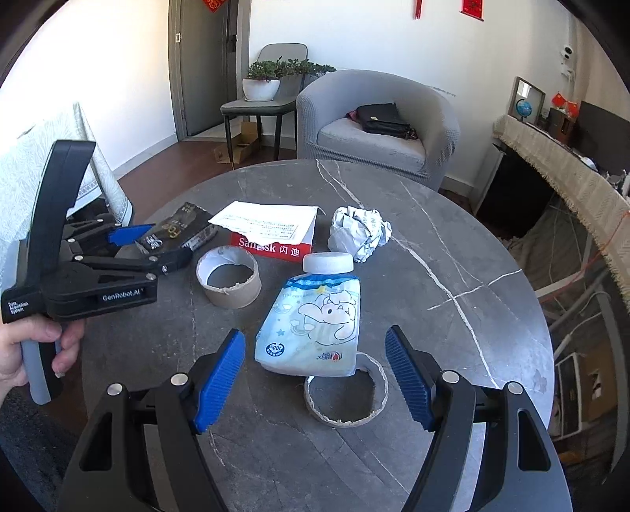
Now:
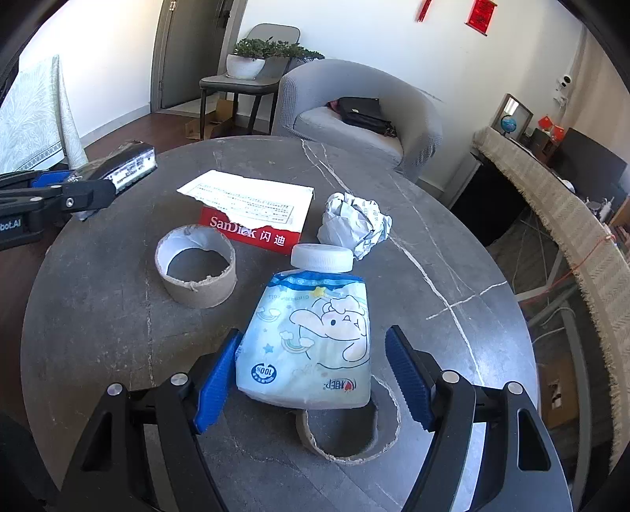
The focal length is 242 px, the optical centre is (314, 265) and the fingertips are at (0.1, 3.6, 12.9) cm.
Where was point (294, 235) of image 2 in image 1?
[305, 247]
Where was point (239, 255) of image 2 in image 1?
[263, 266]
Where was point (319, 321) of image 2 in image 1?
[319, 311]
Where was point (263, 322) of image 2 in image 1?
[277, 314]
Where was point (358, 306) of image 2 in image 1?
[350, 298]
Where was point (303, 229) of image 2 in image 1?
[313, 241]
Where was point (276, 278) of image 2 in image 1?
[289, 282]
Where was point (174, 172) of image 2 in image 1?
[206, 203]
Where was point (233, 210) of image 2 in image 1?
[251, 233]
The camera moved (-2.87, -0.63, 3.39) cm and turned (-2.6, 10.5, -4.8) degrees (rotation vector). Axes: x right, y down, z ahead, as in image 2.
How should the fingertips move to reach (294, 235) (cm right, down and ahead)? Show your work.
Match in image 1: (305, 247)
Lens distortion: small
Without the rotation = (305, 247) rotated by (2.6, -10.5, 4.8) degrees = (262, 233)
Disparity in x = 262 - 294 = -32 px
Pixels from centre = 262 - 314 = -52 px
Depth = (focal length * move right - pixels from centre * move ahead) / disparity = (242 * (-2.87) - (-52) * 3.39) / (-32) = (-694.54 - (-176.28)) / (-32) = -518.26 / (-32) = 16.2 cm
Right of the camera = (x - centre x) * depth / focal length = (294 - 314) * 16.2 / 242 = -1.3 cm
Down from the camera = (y - centre y) * depth / focal length = (235 - 265) * 16.2 / 242 = -2.0 cm
From the fingertips = (right, down, depth) - fingertips = (-1.3, -2.0, 16.2) - (0.1, 3.6, 12.9) = (-1.4, -5.6, 3.3) cm
Is that point where the fingertips would close? no
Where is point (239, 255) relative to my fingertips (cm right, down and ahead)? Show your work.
Match in image 1: (263, 266)
Lens distortion: small
Without the rotation = (263, 266) rotated by (2.6, -10.5, 4.8) degrees = (215, 248)
Disparity in x = 215 - 239 = -24 px
Pixels from centre = 215 - 314 = -99 px
Depth = (focal length * move right - pixels from centre * move ahead) / disparity = (242 * (-2.87) - (-99) * 3.39) / (-24) = (-694.54 - (-335.61)) / (-24) = -358.93 / (-24) = 15.0 cm
Right of the camera ≈ -4.8 cm
Down from the camera ≈ -0.7 cm
From the fingertips = (right, down, depth) - fingertips = (-4.8, -0.7, 15.0) - (0.1, 3.6, 12.9) = (-4.9, -4.3, 2.1) cm
Is that point where the fingertips would close? no
